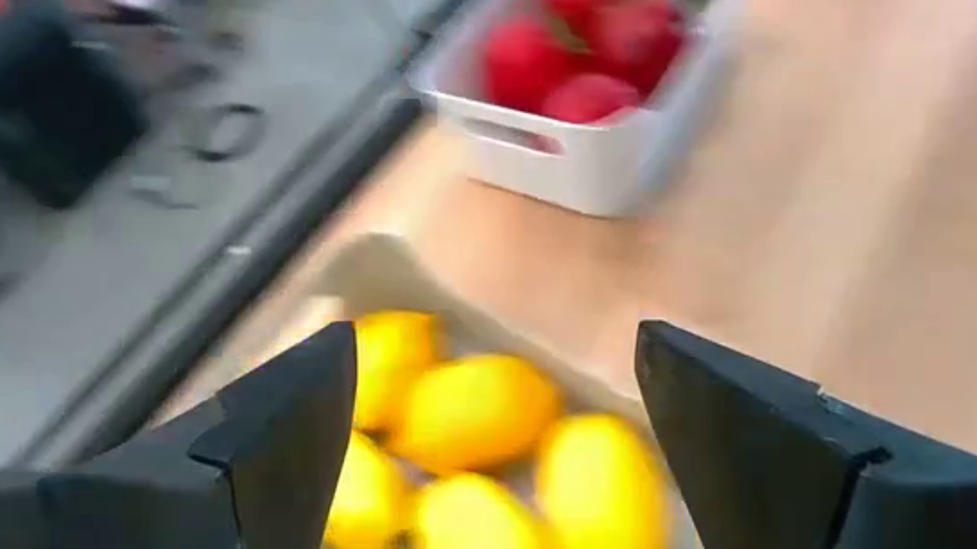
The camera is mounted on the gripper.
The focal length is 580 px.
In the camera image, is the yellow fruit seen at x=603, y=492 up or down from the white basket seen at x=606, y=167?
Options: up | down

down

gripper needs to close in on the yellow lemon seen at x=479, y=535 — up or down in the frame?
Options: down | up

down

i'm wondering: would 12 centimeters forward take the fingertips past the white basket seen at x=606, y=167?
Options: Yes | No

No

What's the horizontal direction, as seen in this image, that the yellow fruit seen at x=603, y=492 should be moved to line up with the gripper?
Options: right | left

left

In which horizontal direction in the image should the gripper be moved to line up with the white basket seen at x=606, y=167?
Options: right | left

right

